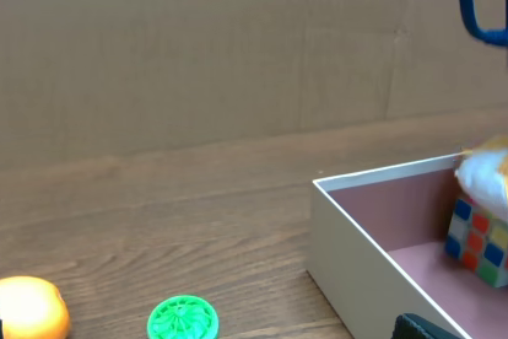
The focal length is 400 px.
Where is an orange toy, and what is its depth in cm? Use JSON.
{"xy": [23, 296], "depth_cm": 27.2}
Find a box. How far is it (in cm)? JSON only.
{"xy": [382, 269], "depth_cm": 23.1}
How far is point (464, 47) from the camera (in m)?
0.600
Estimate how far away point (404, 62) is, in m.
0.597
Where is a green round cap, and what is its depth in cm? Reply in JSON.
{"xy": [182, 319], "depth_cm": 28.5}
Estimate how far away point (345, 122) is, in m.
0.632
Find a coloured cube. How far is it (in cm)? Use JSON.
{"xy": [507, 257], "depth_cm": 30.2}
